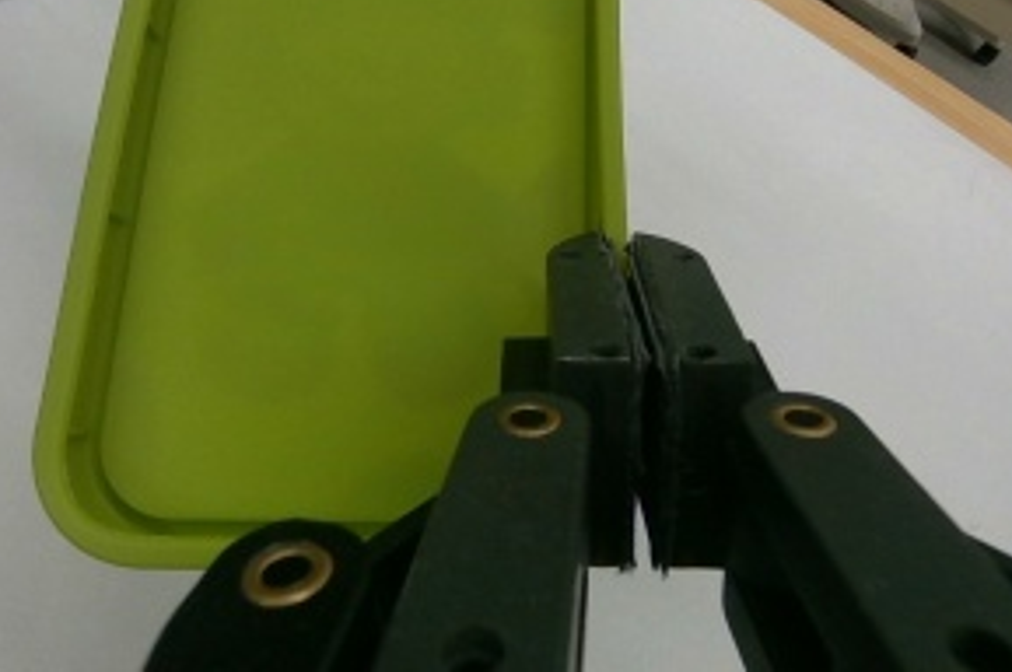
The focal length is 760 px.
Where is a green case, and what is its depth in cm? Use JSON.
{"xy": [355, 155], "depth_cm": 10.0}
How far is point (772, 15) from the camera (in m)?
0.408
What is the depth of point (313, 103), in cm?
10.1
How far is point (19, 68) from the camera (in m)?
0.236
